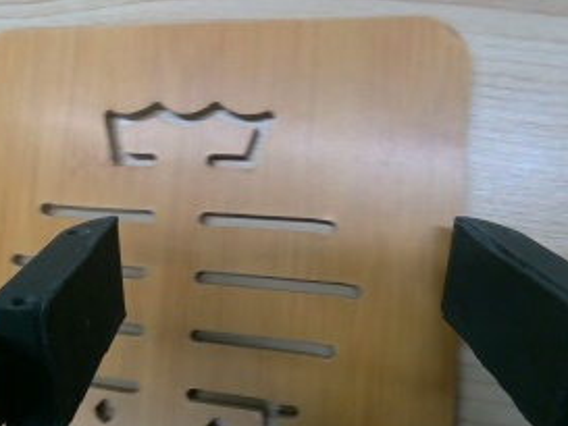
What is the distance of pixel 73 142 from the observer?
126 millimetres

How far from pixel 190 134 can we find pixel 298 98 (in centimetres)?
3.0

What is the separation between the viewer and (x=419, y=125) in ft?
0.372

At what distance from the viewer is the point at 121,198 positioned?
12.2 centimetres

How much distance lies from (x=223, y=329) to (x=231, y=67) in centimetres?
6.9

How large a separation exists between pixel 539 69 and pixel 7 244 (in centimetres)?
14.7

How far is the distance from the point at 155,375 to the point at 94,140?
6.7cm

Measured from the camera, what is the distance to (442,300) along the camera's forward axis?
4.30 inches

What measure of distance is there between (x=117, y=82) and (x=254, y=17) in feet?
0.139

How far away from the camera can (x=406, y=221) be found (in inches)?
4.42

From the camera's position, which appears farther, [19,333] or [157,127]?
[157,127]

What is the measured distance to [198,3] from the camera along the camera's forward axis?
124 millimetres

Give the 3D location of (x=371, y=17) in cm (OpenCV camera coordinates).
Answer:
(2.2, -4.9, 11.6)

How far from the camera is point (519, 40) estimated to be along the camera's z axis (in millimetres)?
112

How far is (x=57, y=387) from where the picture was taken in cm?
6.3

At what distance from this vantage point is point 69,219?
0.405 ft

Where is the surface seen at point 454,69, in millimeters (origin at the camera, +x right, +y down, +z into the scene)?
(41, -35, 113)

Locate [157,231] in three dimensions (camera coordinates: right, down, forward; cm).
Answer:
(-3.4, 0.5, 11.9)

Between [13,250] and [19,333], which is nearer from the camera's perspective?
[19,333]

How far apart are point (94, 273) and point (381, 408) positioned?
74 millimetres

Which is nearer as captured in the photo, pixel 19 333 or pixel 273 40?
pixel 19 333
